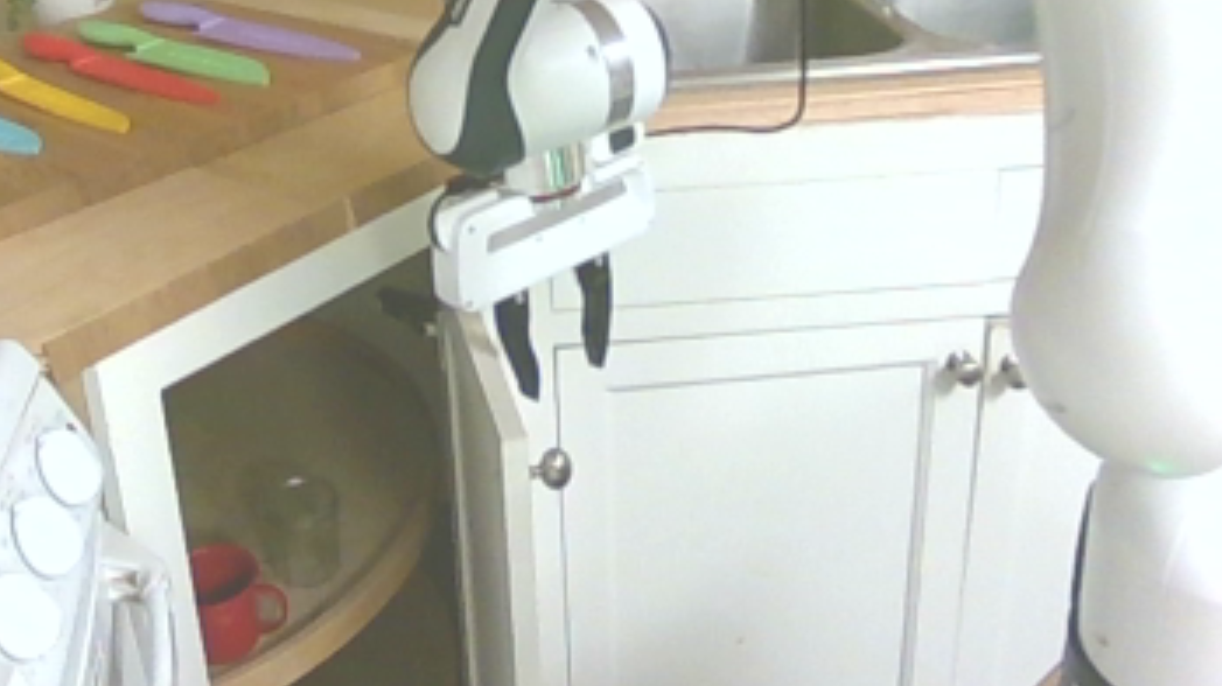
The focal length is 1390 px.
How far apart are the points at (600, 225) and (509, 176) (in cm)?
10.4
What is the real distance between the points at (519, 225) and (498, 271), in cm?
3.8
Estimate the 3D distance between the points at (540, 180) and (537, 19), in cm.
21.2
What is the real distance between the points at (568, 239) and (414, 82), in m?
0.226
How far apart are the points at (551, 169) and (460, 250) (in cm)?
8.9
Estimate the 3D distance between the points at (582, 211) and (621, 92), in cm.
17.8
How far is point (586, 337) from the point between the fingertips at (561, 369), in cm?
3.4
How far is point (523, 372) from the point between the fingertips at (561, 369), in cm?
4.2
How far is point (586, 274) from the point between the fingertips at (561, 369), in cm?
7.9
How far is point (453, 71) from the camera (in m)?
0.867
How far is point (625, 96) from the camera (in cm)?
91.2
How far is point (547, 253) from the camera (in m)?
1.052
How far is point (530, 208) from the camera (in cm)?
103.5
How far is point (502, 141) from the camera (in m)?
0.875
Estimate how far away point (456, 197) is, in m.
1.012
